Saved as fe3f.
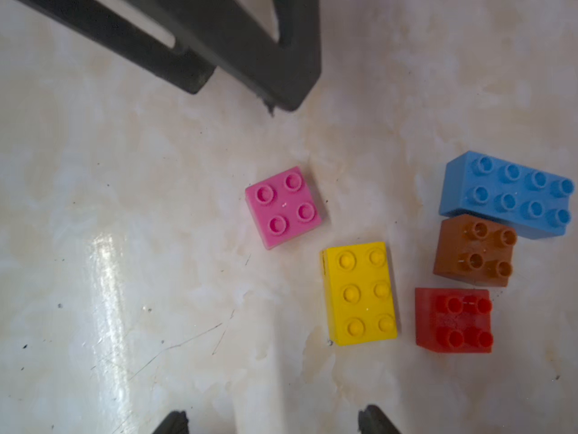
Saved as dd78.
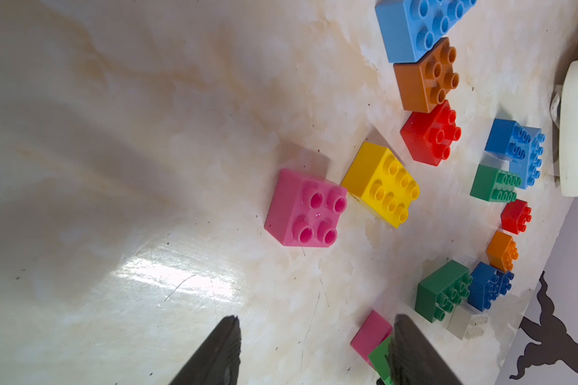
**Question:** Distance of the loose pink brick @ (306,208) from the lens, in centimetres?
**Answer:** approx. 12.8 centimeters

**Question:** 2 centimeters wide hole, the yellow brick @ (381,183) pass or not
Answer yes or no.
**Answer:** no

